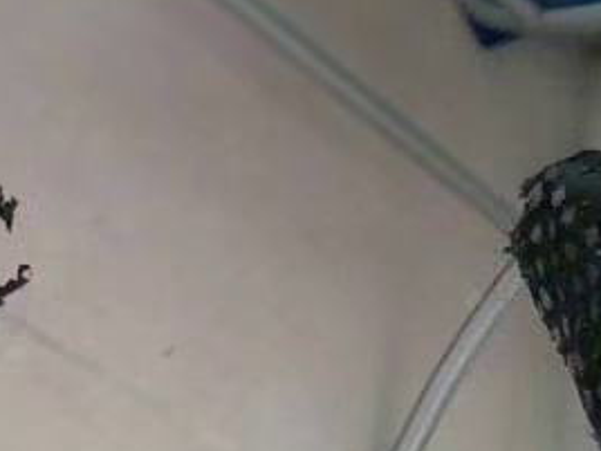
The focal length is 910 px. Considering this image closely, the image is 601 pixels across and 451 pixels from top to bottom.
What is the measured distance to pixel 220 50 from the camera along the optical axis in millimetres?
869

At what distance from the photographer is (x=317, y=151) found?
915 millimetres

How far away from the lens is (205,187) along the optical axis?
805mm

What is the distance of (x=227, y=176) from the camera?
32.54 inches

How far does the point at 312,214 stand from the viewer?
0.88 metres

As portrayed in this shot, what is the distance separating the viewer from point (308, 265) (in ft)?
2.83

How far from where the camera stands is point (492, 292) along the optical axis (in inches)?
32.80

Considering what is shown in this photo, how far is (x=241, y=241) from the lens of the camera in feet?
2.67

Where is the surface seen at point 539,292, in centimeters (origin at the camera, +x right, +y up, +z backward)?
(2.6, -0.7, -10.4)

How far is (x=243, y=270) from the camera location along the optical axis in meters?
0.81
